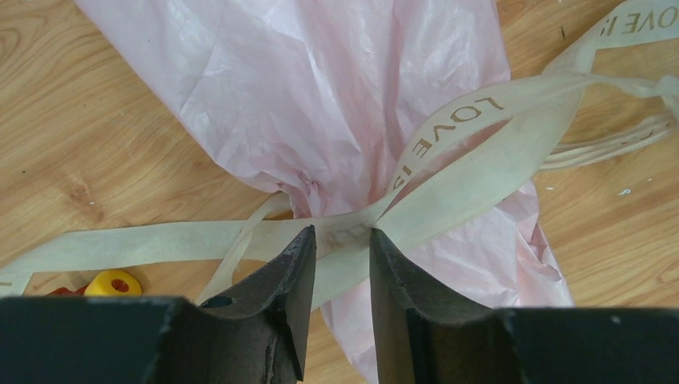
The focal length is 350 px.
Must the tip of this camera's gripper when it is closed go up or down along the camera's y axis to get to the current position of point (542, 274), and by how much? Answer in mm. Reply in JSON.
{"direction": "down", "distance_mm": 20}

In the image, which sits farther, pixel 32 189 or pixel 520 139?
pixel 32 189

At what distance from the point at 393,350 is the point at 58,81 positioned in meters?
0.24

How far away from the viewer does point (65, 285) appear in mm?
220

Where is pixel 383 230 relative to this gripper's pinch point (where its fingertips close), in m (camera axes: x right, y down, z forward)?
(0.018, -0.002, 0.000)

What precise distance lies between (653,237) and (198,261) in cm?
28.4

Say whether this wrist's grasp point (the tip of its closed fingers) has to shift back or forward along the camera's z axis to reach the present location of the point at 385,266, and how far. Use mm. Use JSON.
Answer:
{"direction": "back", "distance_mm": 49}

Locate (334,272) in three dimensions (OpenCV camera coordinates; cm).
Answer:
(-0.5, 3.6, 16.1)

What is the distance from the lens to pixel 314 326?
0.732 ft

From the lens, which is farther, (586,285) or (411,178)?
(586,285)

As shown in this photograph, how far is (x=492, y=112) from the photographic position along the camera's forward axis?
0.13m

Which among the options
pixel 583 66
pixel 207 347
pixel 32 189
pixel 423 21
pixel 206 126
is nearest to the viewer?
pixel 207 347

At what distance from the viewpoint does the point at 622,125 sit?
20.2 centimetres

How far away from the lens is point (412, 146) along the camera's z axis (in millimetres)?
139

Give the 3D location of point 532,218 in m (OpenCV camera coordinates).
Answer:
(0.082, 0.010, 0.151)

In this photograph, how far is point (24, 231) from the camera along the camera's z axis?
214 mm

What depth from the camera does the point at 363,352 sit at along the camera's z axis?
194 millimetres

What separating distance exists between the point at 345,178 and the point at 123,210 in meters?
0.15

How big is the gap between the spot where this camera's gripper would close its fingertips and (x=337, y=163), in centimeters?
3.1

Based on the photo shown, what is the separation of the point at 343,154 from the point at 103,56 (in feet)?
0.53

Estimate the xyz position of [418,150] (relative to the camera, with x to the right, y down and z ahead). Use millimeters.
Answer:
(29, -18, 137)

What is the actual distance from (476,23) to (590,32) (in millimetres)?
102

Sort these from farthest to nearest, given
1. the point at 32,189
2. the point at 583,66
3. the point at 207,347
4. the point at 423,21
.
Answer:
the point at 32,189 → the point at 583,66 → the point at 423,21 → the point at 207,347

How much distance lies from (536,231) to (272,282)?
128mm

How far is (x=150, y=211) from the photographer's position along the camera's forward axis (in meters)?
0.21

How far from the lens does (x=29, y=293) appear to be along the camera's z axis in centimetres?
22.1
